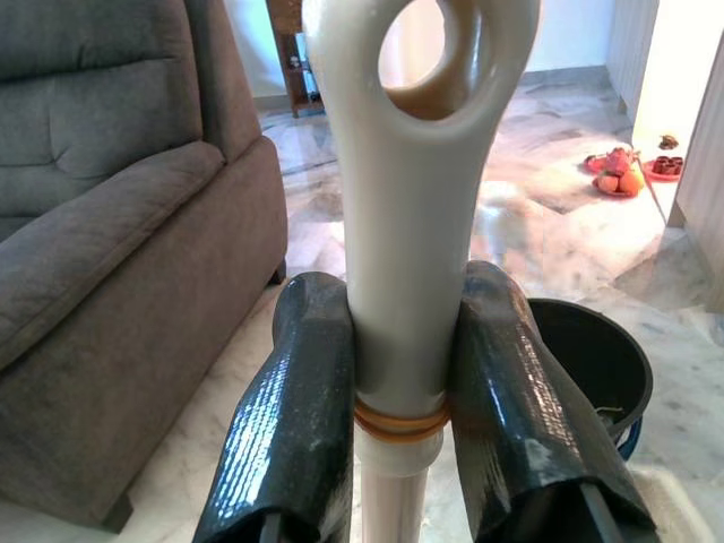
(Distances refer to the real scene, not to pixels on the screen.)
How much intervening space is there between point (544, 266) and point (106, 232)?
109.6 cm

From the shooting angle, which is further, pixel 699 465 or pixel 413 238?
pixel 699 465

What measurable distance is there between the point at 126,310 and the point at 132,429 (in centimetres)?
22.6

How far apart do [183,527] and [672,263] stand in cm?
134.2

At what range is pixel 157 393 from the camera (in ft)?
2.958

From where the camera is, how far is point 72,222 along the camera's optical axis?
0.822m

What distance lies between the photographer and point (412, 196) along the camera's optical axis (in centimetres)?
6.5

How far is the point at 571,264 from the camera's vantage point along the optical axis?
1.314 meters

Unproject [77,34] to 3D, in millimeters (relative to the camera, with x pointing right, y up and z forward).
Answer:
(-566, 456, 897)

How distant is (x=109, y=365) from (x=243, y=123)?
636mm

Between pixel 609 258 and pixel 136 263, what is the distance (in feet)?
3.947

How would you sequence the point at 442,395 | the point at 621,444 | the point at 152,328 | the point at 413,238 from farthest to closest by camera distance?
the point at 152,328 > the point at 621,444 > the point at 442,395 > the point at 413,238

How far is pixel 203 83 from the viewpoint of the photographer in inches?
40.42

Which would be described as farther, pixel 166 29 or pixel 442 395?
pixel 166 29

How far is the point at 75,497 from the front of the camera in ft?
2.634

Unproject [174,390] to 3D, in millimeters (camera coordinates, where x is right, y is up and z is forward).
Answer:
(-400, -253, 953)

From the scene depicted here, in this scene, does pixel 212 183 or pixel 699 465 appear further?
pixel 212 183

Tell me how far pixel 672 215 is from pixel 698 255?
0.602 feet

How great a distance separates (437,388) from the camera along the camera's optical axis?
0.296 ft

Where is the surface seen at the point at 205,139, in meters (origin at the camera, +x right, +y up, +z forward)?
(-0.373, 0.296, 1.058)

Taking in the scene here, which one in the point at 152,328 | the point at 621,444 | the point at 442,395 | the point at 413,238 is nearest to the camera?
the point at 413,238

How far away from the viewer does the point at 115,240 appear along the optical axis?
82.1cm

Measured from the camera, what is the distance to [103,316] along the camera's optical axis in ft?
2.643
